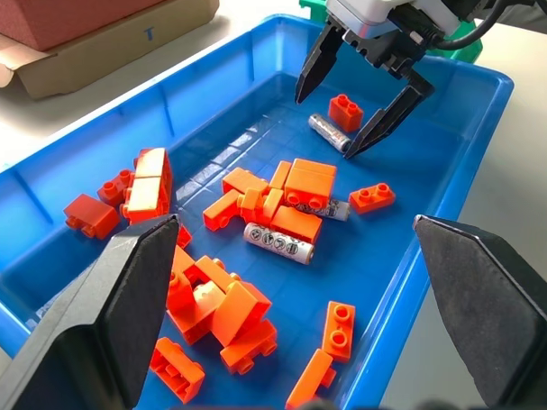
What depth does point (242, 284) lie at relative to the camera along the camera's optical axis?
7.02 inches

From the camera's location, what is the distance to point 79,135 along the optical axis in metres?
0.220

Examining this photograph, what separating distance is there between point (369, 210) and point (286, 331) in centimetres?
10.5

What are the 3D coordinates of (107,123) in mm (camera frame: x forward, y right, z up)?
(233, -109, 54)

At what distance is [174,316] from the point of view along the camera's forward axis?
0.178 meters

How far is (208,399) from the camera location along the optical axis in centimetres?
16.6

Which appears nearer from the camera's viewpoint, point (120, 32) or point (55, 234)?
point (55, 234)

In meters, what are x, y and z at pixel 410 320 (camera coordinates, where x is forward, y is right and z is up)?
(0.141, 0.054, -0.046)

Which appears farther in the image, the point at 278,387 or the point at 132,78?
the point at 132,78

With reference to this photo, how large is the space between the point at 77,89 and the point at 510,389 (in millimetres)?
404

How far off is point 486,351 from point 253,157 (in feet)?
0.770

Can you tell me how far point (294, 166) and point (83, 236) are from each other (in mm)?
144

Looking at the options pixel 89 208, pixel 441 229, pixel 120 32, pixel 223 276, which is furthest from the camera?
pixel 120 32

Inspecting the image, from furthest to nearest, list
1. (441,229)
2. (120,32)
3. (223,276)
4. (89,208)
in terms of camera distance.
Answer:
(120,32) > (89,208) > (223,276) > (441,229)

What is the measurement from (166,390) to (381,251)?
14.6 centimetres

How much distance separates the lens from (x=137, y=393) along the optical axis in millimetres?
71

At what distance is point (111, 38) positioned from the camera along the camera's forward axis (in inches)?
14.29

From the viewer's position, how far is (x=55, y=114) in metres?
0.326

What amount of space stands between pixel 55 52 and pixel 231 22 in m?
0.233

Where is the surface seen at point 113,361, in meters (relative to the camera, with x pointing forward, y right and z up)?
(0.062, -0.028, -0.028)

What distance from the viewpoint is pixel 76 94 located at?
1.148 ft

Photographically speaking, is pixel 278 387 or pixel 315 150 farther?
pixel 315 150

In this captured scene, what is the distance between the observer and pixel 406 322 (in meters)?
0.140
